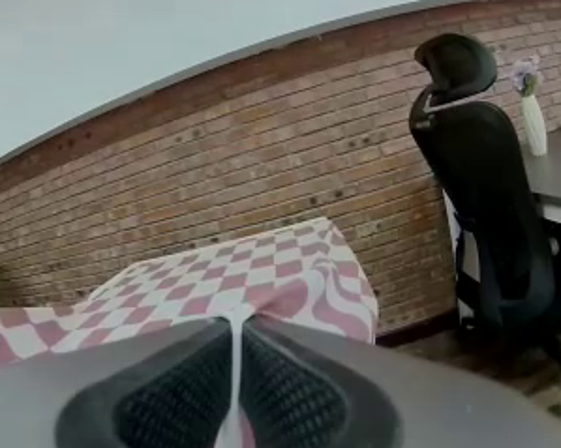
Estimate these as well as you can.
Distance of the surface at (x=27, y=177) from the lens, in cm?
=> 118.0
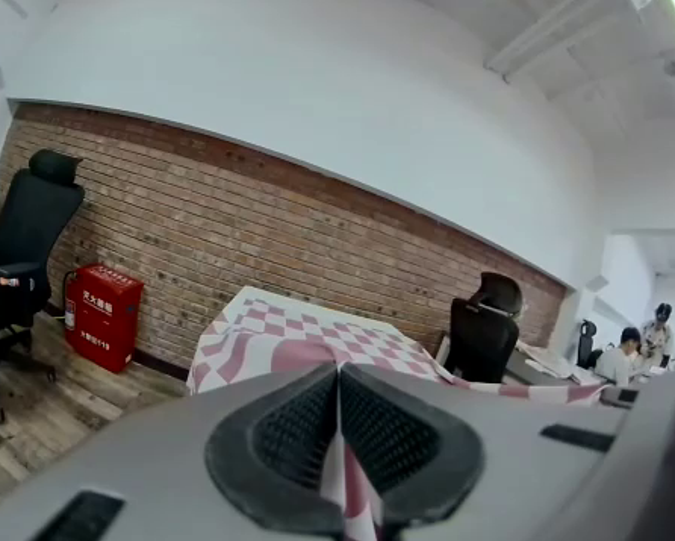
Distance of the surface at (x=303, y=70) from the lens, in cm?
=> 98.8
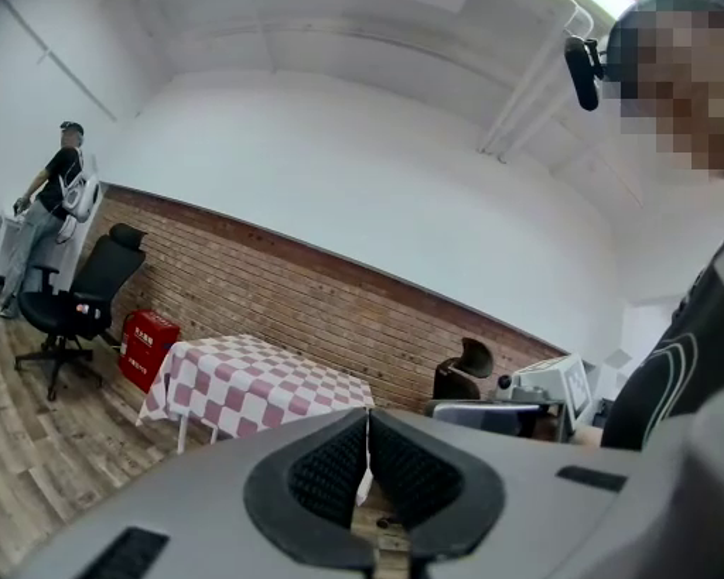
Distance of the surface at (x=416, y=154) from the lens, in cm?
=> 150.1
